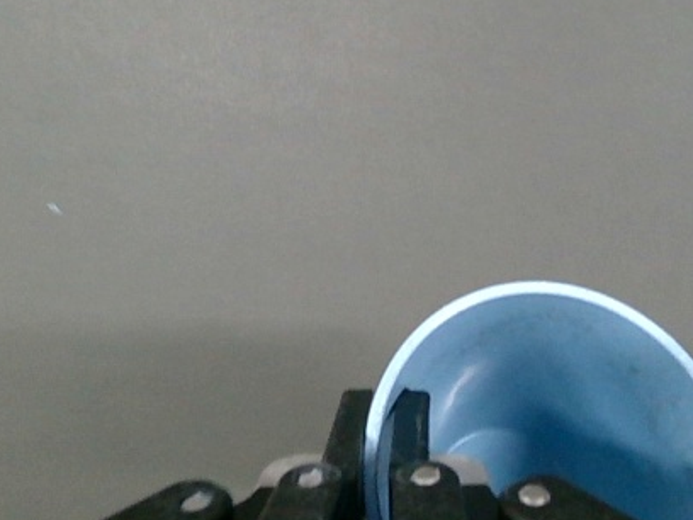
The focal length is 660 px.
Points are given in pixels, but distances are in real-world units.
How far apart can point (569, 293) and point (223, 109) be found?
0.887 ft

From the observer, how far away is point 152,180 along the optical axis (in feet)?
1.30

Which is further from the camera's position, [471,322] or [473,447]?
[473,447]

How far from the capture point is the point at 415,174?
358mm

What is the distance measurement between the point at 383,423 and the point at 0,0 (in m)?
0.39

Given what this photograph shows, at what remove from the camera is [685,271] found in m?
0.33

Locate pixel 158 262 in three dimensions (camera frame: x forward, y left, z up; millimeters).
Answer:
(400, 108, -1)

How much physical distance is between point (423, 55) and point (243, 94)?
0.344 ft

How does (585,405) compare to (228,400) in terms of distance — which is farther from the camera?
(228,400)

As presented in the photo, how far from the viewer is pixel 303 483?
123 mm

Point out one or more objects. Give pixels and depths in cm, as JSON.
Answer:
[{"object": "cup", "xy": [595, 406], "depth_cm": 18.2}]

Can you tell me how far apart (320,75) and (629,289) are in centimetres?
20.5

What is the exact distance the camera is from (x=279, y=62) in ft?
1.21

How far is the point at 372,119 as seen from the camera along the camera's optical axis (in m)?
0.36

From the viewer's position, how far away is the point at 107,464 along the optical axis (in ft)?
1.38

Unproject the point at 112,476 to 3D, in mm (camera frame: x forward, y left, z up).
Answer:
(422, 137, -128)

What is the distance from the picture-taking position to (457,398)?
0.653 feet

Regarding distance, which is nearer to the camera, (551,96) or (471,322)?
(471,322)
